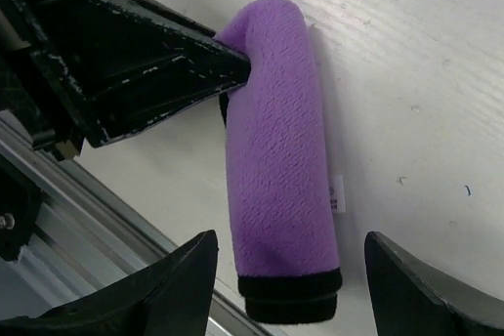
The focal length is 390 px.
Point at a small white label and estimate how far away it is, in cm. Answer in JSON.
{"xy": [337, 189], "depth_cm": 20.8}
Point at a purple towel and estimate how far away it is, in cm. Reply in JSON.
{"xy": [278, 189], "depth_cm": 17.3}
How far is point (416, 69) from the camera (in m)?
0.186
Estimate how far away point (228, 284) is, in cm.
24.4
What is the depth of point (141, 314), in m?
0.077
